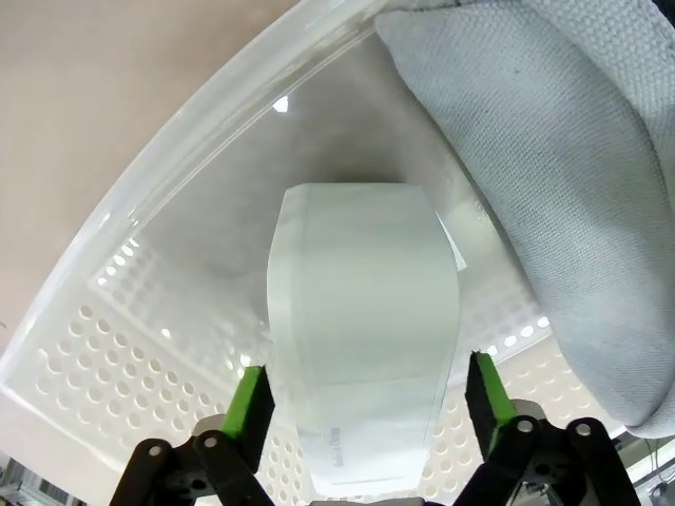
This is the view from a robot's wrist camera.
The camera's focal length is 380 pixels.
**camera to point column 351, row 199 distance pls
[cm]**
That's 11.0 centimeters.

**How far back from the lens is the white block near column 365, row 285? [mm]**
Its depth is about 87 millimeters.

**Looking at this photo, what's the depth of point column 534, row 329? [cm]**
19.4 centimeters.

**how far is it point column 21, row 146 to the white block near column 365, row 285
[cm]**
Roughly 16.7 centimeters.

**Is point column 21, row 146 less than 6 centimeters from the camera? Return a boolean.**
false

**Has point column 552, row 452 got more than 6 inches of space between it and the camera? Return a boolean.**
false

